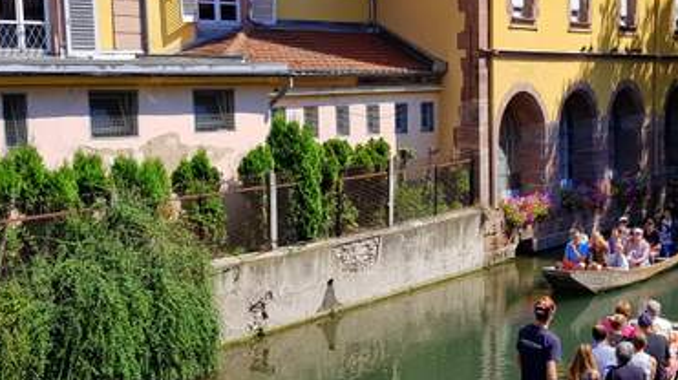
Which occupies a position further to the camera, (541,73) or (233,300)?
(541,73)

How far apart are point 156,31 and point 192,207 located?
5.28 meters

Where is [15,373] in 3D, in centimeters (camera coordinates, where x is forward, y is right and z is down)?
(1449, -377, 215)

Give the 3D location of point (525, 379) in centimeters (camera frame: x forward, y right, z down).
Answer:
(1134, 174, 176)

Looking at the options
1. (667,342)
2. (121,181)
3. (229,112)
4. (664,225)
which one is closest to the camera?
(667,342)

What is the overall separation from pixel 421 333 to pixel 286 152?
3.68 m

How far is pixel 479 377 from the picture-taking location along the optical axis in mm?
16612

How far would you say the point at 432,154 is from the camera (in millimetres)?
25413

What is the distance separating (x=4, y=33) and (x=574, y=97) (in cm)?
1389

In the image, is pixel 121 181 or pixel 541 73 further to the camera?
pixel 541 73

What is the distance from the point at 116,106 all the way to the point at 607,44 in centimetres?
1436

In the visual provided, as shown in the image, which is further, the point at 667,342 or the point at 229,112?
the point at 229,112

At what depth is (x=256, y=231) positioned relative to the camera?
1950cm

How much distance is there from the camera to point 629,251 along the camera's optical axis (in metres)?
22.7

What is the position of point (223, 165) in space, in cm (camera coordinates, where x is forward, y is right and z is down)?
(2055, -190, -40)

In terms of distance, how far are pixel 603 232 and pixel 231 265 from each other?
42.4 feet

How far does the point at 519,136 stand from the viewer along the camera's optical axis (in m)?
27.2

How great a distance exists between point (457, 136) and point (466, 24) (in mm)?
2266

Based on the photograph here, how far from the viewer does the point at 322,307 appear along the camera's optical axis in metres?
20.0

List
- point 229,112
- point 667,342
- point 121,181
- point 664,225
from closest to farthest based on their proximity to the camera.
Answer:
point 667,342 < point 121,181 < point 229,112 < point 664,225

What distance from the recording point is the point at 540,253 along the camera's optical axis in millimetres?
26144

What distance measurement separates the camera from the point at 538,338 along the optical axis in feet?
36.8

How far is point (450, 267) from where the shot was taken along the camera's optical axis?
77.0 ft
